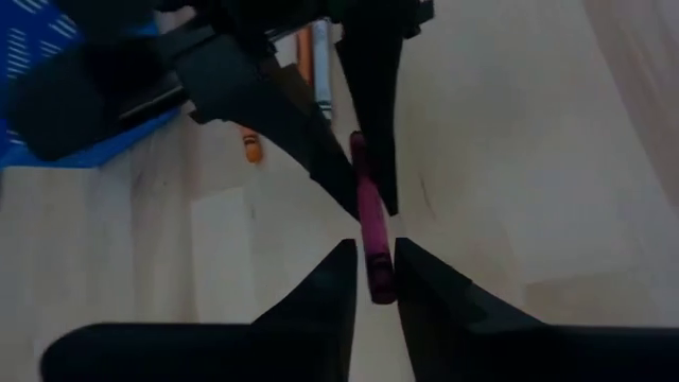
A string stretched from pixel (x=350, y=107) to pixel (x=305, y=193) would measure 6cm.
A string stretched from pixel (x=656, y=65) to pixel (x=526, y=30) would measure 6cm.
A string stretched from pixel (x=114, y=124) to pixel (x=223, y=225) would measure 11cm.
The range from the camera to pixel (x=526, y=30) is 18cm.
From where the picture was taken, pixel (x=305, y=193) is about 20cm away.
